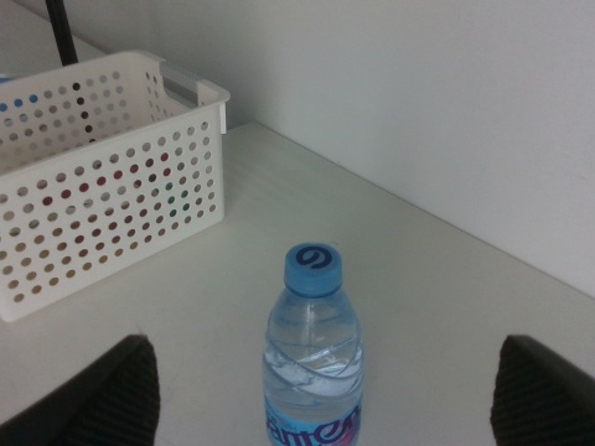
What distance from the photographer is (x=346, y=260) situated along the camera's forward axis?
554 millimetres

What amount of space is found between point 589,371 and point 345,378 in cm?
23.8

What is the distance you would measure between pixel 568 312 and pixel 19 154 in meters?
0.56

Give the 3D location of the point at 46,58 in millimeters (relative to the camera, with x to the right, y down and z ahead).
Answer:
(-454, -297, 1022)

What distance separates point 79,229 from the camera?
1.564 feet

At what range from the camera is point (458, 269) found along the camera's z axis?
1.775ft

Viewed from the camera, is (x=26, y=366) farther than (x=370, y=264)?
No

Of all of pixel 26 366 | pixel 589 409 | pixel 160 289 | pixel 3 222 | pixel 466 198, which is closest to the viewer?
pixel 589 409

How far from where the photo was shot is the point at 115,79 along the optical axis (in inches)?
24.49

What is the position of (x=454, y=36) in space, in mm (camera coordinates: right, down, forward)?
(140, -167, 502)

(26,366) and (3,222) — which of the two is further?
(26,366)

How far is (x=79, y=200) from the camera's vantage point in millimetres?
461

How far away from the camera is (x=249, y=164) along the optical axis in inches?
28.21

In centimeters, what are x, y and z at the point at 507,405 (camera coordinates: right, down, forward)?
(4.2, 3.6, 11.2)

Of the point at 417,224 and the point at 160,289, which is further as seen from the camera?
the point at 417,224

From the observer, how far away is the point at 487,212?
0.56 m

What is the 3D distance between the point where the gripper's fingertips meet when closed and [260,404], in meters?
0.32

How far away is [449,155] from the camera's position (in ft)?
1.85

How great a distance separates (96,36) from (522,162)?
3.201 ft

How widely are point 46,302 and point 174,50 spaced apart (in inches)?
22.47

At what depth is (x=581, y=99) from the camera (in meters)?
0.43

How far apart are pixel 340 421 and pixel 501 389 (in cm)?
23.6

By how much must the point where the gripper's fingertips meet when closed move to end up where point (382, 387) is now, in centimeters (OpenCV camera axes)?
(5.8, 9.4, 31.1)

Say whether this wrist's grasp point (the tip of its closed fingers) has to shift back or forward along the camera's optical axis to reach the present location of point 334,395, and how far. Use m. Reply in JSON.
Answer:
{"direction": "forward", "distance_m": 0.198}

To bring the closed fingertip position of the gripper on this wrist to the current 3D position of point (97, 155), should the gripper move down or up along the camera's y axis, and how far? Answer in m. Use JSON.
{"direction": "up", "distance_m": 0.085}

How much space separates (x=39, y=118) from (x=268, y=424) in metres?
0.41

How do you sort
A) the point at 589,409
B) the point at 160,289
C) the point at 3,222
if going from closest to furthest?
the point at 589,409
the point at 3,222
the point at 160,289
